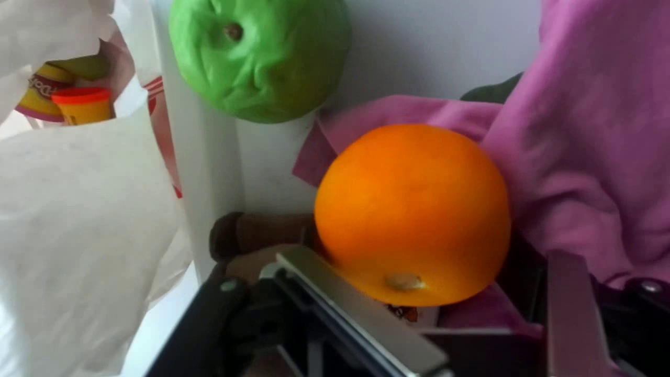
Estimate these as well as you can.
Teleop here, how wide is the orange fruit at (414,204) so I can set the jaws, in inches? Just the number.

2.7

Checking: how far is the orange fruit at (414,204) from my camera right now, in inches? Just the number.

4.7

